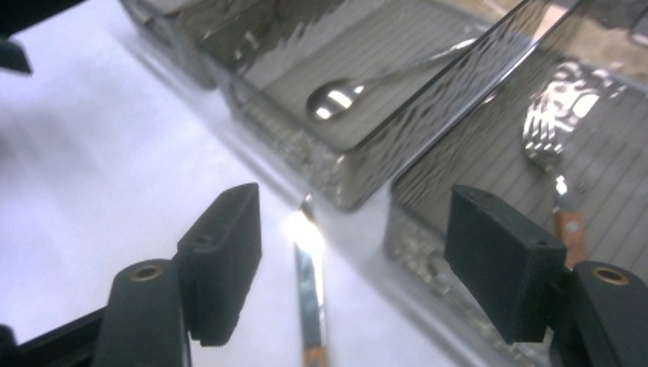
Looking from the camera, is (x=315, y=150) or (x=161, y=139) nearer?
(x=315, y=150)

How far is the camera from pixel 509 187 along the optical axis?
0.239 m

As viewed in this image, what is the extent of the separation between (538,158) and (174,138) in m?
0.297

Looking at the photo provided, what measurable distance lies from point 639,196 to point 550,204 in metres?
0.061

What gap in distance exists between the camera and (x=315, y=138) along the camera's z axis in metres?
0.183

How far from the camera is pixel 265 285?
222 millimetres

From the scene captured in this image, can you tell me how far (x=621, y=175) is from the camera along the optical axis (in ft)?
0.783

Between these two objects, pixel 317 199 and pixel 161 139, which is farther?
pixel 161 139

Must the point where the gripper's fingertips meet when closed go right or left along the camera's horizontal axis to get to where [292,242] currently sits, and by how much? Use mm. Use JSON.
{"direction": "left", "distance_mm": 31}

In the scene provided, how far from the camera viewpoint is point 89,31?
1.266ft

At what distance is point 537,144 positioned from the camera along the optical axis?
255 mm

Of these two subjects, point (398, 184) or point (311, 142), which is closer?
point (398, 184)

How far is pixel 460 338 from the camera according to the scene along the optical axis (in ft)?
0.642

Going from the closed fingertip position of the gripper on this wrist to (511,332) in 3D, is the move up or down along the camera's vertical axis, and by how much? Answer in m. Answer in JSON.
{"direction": "down", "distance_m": 0.026}

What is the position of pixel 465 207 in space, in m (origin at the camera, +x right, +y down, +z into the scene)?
(0.039, 0.006, 0.091)

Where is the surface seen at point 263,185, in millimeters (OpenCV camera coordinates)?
(-47, 2, 262)

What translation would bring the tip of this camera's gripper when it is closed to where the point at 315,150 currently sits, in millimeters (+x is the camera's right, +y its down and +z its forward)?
(-13, -26, 83)

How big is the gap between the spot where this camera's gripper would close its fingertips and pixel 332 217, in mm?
131

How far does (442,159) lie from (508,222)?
0.132m

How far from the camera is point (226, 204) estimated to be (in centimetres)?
8.6

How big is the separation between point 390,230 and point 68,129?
1.023 feet

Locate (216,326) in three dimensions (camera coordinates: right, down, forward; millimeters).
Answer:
(-23, 30, 70)

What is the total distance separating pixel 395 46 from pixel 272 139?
16.9 centimetres

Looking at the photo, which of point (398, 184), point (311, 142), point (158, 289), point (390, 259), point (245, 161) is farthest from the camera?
point (245, 161)

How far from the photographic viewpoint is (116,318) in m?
0.054

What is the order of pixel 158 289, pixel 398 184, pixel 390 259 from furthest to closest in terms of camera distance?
pixel 390 259 > pixel 398 184 > pixel 158 289

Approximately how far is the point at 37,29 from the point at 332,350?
0.489 meters
